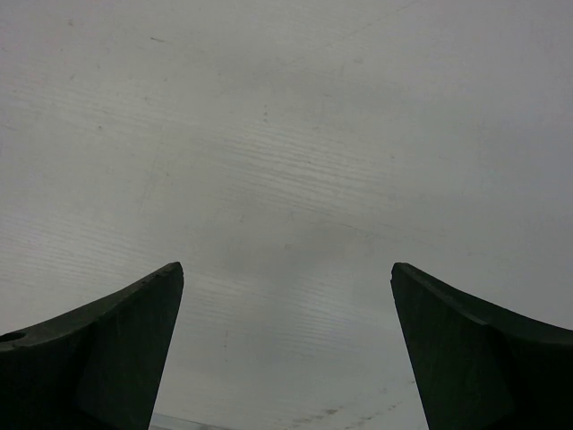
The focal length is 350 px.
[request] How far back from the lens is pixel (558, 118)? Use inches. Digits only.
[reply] 10.7
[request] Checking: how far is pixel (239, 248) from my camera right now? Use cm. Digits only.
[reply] 26.2
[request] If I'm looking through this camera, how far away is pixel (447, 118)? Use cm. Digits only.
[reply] 26.8
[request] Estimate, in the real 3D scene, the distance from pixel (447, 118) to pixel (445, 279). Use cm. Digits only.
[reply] 12.4
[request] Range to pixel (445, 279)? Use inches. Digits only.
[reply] 10.7
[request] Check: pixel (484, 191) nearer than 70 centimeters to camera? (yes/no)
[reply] yes
